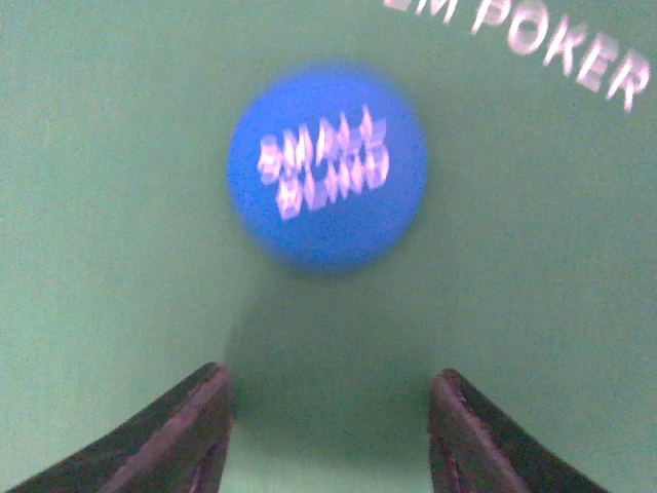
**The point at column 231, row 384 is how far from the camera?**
10 cm

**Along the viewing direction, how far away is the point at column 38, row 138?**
10 cm

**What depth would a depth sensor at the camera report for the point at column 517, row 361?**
10 cm

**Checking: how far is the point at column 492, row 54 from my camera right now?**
10 cm

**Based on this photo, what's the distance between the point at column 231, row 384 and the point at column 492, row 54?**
10 cm

